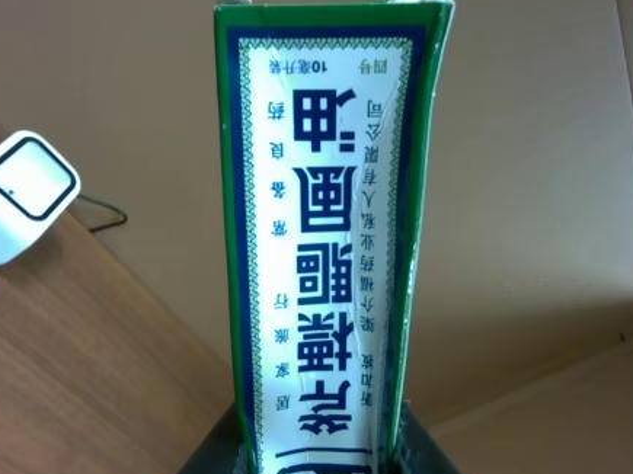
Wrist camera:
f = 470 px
### What margin of depth does the surface at (112, 186) have over the surface at (67, 195)? (Unit: mm) A rough figure will do. Number only.
111

### What margin of depth does the surface at (48, 195) have over the surface at (291, 240)? (Unit: mm) A rough figure will do. Number only.
451

### What margin of depth does the surface at (512, 67) have over the surface at (418, 428)? (Unit: mm) A rough figure will do. Number only.
525

